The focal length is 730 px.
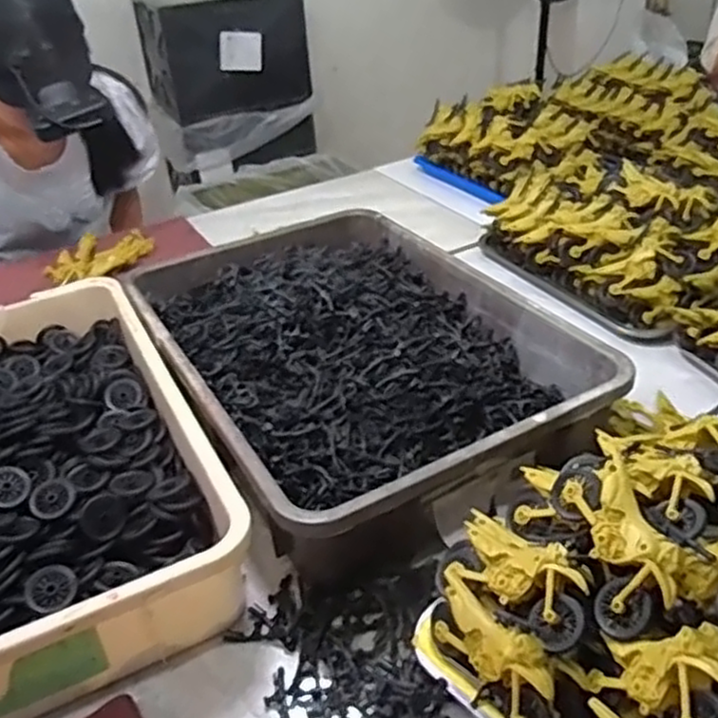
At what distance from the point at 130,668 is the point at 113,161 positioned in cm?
94.9

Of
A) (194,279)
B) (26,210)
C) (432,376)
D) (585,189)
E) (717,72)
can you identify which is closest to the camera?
(432,376)

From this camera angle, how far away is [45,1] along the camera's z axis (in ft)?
3.04

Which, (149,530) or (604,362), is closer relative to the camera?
(149,530)

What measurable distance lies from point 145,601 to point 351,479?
0.23 m

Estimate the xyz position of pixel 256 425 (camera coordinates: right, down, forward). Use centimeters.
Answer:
(-10.0, 6.6, 71.5)

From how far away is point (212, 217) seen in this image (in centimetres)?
127.3

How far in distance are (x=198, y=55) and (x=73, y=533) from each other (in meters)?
1.88

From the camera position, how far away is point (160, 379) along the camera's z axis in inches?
27.95

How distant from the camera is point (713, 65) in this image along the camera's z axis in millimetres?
1869

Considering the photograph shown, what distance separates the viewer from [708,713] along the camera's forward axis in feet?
1.27

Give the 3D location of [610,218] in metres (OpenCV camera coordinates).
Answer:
(0.328, -0.183, 0.951)

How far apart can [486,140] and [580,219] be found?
0.34 meters

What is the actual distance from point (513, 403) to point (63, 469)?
1.421 ft

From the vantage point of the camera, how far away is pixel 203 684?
1.779 ft

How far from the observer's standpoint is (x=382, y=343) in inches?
31.43

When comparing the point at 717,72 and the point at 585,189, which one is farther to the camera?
the point at 717,72

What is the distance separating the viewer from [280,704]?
0.52 meters

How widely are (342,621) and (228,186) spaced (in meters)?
1.31

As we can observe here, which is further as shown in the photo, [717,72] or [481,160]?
[717,72]

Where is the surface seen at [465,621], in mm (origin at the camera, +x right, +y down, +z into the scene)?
(73, 179, 497)

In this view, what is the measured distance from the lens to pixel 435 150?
1335 mm

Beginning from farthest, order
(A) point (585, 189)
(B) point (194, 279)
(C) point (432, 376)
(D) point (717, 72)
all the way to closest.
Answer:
(D) point (717, 72) > (A) point (585, 189) > (B) point (194, 279) > (C) point (432, 376)
